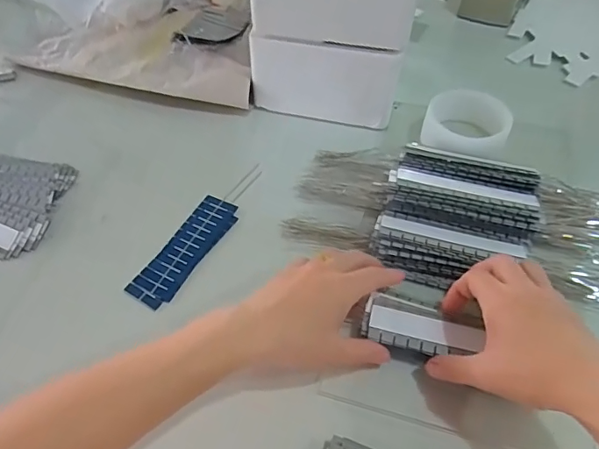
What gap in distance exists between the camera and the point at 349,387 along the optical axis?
16.03 inches

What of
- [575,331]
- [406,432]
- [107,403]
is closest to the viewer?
[107,403]

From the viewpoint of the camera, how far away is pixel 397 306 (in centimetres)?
42.3

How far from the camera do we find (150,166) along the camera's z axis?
75.6 cm

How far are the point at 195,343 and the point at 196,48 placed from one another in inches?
18.37

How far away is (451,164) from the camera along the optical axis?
1.658 ft

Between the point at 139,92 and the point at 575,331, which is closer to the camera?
the point at 575,331

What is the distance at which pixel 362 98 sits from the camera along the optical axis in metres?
0.572

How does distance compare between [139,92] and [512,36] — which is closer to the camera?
[139,92]

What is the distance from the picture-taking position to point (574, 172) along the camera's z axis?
1.867ft

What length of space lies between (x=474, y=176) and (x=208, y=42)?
1.254 feet

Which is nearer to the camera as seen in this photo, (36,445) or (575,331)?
(36,445)

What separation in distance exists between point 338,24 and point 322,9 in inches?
0.90

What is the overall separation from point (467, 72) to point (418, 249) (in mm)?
351

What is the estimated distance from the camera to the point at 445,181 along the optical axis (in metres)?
0.496

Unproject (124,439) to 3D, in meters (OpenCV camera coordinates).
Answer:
(-0.100, 0.123, 0.281)

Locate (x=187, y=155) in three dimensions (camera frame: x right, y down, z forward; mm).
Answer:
(-175, -107, 768)

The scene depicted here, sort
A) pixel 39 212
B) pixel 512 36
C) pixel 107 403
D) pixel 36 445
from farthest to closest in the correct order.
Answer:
1. pixel 512 36
2. pixel 39 212
3. pixel 107 403
4. pixel 36 445

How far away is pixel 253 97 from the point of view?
0.613 metres

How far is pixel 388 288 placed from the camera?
1.425ft

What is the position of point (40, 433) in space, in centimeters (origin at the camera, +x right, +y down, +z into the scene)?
(-13.0, 10.5, 24.5)

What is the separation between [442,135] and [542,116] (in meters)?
0.159

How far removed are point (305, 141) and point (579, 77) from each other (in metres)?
0.364
